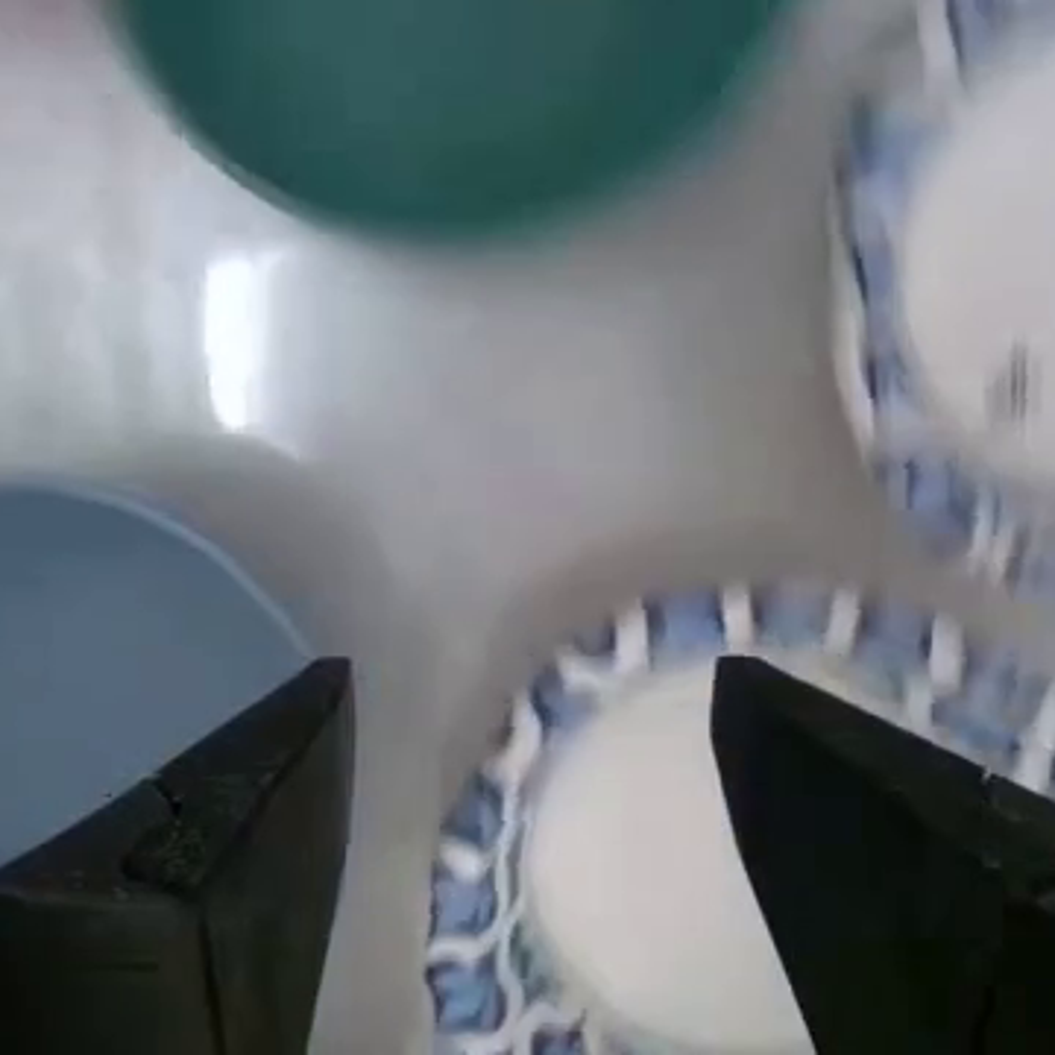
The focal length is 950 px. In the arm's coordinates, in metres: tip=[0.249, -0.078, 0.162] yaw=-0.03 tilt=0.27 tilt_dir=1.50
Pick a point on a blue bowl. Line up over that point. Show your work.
Blue bowl: pixel (19, 634)
Where the gripper would land: (481, 560)
Offset right in the picture ≈ -0.126 m
Offset up in the picture ≈ -0.018 m
Picture right, in the arm's axes = (cos(yaw), sin(yaw)) = (cos(-0.03), sin(-0.03)) = (1.000, -0.030)
Picture up, in the arm's axes = (-sin(yaw), cos(yaw)) = (0.030, 1.000)
Move = offset right · picture right + offset up · picture up = -0.126 · (1.000, -0.030) + (-0.018) · (0.030, 1.000) = (-0.127, -0.014) m
Goal = tip + move = (0.249, -0.078) + (-0.127, -0.014) = (0.122, -0.092) m
Distance to move = √((-0.127)² + (-0.014)²) = 0.128 m
Lined up before the move (within 0.02 m)? 0.128 ≥ 0.02, so no
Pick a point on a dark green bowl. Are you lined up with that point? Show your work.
Dark green bowl: pixel (435, 118)
Where the gripper would land: (481, 560)
Offset right in the picture ≈ -0.012 m
Offset up in the picture ≈ 0.111 m
Picture right, in the arm's axes = (cos(yaw), sin(yaw)) = (cos(-0.03), sin(-0.03)) = (1.000, -0.030)
Picture up, in the arm's axes = (-sin(yaw), cos(yaw)) = (0.030, 1.000)
Move = offset right · picture right + offset up · picture up = -0.012 · (1.000, -0.030) + 0.111 · (0.030, 1.000) = (-0.009, 0.111) m
Goal = tip + move = (0.249, -0.078) + (-0.009, 0.111) = (0.240, 0.033) m
Distance to move = √((-0.009)² + 0.111²) = 0.111 m
Lined up (within 0.02 m)? 0.111 ≥ 0.02, so no
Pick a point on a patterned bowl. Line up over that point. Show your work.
Patterned bowl: pixel (886, 654)
Where the gripper would land: (481, 560)
Offset right in the picture ≈ 0.114 m
Offset up in the picture ≈ -0.028 m
Picture right, in the arm's axes = (cos(yaw), sin(yaw)) = (cos(-0.03), sin(-0.03)) = (1.000, -0.030)
Picture up, in the arm's axes = (-sin(yaw), cos(yaw)) = (0.030, 1.000)
Move = offset right · picture right + offset up · picture up = 0.114 · (1.000, -0.030) + (-0.028) · (0.030, 1.000) = (0.113, -0.031) m
Goal = tip + move = (0.249, -0.078) + (0.113, -0.031) = (0.362, -0.109) m
Distance to move = √(0.113² + (-0.031)²) = 0.117 m
Lined up before the move (within 0.02 m)? 0.117 ≥ 0.02, so no
